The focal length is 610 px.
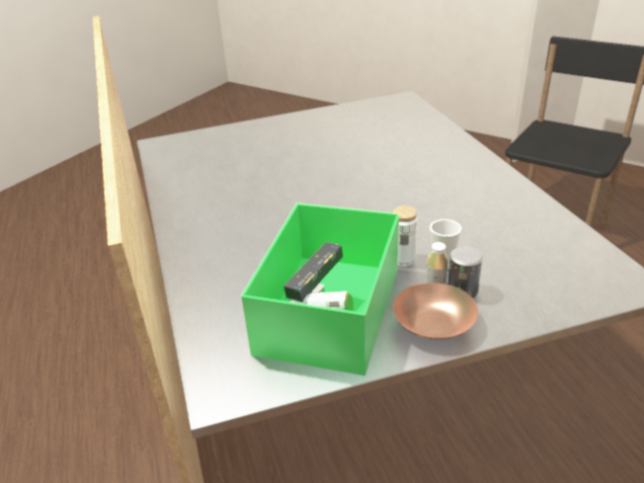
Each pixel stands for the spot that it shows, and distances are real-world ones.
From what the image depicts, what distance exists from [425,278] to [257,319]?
48.6 cm

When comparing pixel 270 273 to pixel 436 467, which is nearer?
pixel 270 273

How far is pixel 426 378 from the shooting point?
2278mm

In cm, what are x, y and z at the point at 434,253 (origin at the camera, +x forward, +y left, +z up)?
(145.4, -26.4, -2.9)

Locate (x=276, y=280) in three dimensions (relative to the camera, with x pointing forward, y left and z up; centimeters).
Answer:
(144.8, 10.9, -9.2)

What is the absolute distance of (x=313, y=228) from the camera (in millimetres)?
1578

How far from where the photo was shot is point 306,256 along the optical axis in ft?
5.365

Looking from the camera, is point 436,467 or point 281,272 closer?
point 281,272

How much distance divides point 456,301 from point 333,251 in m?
0.313

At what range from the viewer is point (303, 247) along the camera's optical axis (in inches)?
63.82

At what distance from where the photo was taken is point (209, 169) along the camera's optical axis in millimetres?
2107

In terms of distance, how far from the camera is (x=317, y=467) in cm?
197.5

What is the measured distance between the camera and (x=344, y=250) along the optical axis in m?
1.590

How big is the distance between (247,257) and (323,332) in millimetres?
486

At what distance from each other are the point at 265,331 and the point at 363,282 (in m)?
0.347

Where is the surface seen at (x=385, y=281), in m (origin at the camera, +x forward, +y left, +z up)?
(1.408, -0.146, -0.093)

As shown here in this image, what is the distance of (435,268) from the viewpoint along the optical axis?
146.1cm

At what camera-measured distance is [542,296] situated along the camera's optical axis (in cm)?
147.3

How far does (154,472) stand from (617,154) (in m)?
2.252

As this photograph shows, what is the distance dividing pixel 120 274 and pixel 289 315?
1.337 feet
